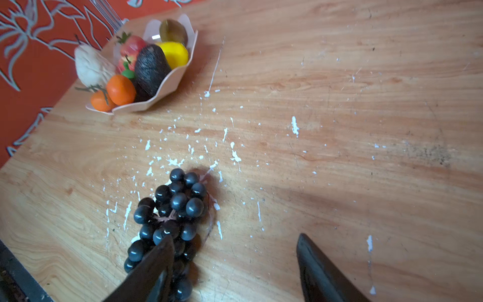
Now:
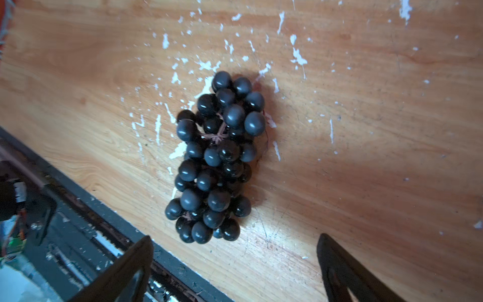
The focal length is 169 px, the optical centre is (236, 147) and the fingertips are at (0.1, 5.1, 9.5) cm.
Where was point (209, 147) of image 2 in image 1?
[158, 228]
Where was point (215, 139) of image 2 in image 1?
[166, 221]
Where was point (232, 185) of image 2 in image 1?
[174, 265]
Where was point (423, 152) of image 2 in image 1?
[322, 226]
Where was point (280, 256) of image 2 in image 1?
out of view
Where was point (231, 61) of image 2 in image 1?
[191, 159]
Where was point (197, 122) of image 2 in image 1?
[155, 207]
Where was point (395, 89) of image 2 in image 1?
[297, 178]
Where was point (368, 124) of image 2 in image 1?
[283, 204]
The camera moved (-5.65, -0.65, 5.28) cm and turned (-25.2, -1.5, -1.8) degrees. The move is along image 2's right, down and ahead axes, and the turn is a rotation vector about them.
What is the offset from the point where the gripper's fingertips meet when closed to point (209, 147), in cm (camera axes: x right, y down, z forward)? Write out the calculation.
Same point in image 1: (158, 228)
Lens distortion: small
Corrected for the turn = (158, 228) rotated by (25.2, 1.5, 1.8) degrees = (169, 146)
Disparity in x = 169 - 209 = -40 px
Pixels from centre = 169 - 236 = -67 px
Depth = (focal length × move right - pixels from centre × move ahead) / disparity = (169 × (-5.65) - (-67) × 5.28) / (-40) = (-954.85 - (-353.76)) / (-40) = -601.09 / (-40) = 15.0 cm
Right of the camera = (x - centre x) × depth / focal length = (209 - 236) × 15.0 / 169 = -2.4 cm
Down from the camera = (y - centre y) × depth / focal length = (147 - 147) × 15.0 / 169 = 0.0 cm
From the fingertips = (right, down, depth) - fingertips = (-2.4, 0.0, 15.0) - (0.1, 5.1, 9.5) = (-2.5, -5.1, 5.5) cm
Between the fingers? no
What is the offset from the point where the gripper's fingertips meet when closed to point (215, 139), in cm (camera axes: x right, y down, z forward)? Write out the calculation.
Same point in image 1: (166, 221)
Lens distortion: small
Corrected for the turn = (166, 221) rotated by (25.2, 1.5, 1.8) degrees = (176, 140)
Disparity in x = 176 - 215 = -39 px
Pixels from centre = 176 - 236 = -60 px
Depth = (focal length × move right - pixels from centre × move ahead) / disparity = (169 × (-5.65) - (-60) × 5.28) / (-39) = (-954.85 - (-316.8)) / (-39) = -638.05 / (-39) = 16.4 cm
Right of the camera = (x - centre x) × depth / focal length = (215 - 236) × 16.4 / 169 = -2.0 cm
Down from the camera = (y - centre y) × depth / focal length = (139 - 147) × 16.4 / 169 = -0.8 cm
From the fingertips = (right, down, depth) - fingertips = (-2.0, -0.8, 16.4) - (0.1, 5.1, 9.5) = (-2.1, -5.9, 6.9) cm
Between the fingers? no
